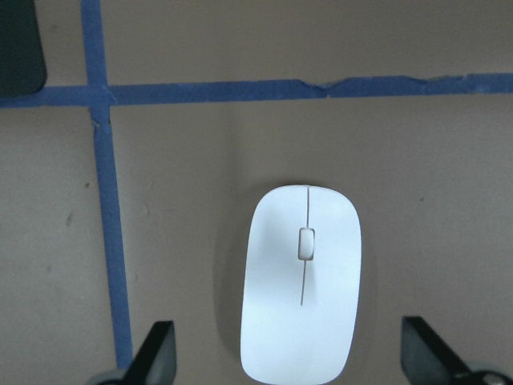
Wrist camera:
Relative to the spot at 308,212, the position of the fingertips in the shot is lower.
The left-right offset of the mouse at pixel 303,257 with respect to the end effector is 1 cm to the right.
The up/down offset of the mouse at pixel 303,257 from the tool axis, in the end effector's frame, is 2 cm up.
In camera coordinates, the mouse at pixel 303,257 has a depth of 18 cm.
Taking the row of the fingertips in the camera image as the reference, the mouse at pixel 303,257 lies above it.
